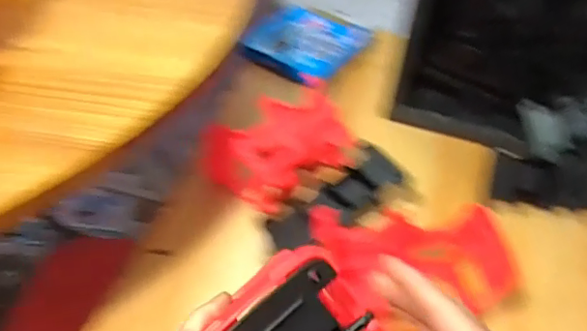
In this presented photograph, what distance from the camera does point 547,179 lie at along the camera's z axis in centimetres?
61.7

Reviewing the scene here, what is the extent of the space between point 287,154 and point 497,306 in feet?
0.793

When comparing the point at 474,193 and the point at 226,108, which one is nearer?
the point at 474,193

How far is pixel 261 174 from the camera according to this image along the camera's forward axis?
546 millimetres

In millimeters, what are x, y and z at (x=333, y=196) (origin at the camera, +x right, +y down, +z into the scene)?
(41, 32, 570)

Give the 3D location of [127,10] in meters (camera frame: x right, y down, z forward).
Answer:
(-0.155, -0.145, 0.514)

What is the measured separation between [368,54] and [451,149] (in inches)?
8.02

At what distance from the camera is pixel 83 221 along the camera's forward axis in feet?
3.799

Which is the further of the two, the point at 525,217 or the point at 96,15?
the point at 525,217

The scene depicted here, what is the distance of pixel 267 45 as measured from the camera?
76.5 centimetres

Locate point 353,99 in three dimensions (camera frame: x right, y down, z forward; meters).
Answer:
(0.078, -0.087, 0.728)

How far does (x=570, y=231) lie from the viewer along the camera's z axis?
59.1 centimetres

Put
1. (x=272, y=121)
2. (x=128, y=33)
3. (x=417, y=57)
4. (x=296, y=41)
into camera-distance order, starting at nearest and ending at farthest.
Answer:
(x=128, y=33)
(x=272, y=121)
(x=417, y=57)
(x=296, y=41)

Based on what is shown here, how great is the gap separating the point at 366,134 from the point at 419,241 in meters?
0.220

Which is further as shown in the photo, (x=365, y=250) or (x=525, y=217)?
(x=525, y=217)

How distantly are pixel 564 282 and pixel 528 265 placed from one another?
38mm

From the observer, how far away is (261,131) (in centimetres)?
55.6

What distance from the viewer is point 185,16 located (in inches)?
20.20

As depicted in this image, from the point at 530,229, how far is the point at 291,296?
1.377 ft

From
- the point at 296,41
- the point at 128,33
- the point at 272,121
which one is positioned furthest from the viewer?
the point at 296,41

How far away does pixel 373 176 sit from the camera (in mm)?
573

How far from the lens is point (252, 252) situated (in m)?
0.528
